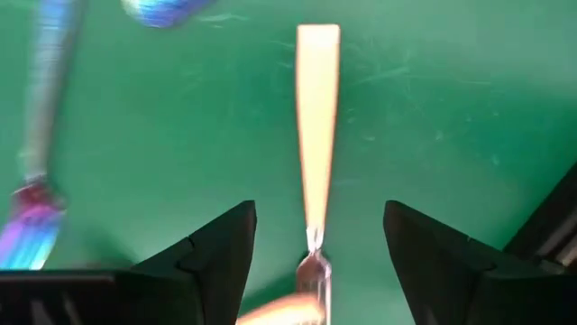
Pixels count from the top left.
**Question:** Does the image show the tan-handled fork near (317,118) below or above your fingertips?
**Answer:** Above.

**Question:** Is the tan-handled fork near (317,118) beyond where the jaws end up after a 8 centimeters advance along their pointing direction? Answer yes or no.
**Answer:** No.

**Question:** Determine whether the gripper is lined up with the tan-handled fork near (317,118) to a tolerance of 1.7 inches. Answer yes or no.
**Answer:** Yes.

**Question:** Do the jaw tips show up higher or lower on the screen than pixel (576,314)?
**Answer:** Higher.

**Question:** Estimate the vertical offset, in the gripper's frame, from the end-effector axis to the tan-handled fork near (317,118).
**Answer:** Up 2.4 centimeters.

